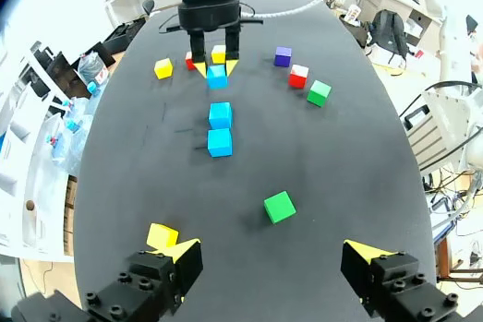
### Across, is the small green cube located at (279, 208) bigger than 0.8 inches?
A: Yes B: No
A

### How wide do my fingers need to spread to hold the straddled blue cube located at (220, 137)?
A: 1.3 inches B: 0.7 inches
A

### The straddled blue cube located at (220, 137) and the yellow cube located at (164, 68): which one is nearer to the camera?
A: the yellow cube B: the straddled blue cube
B

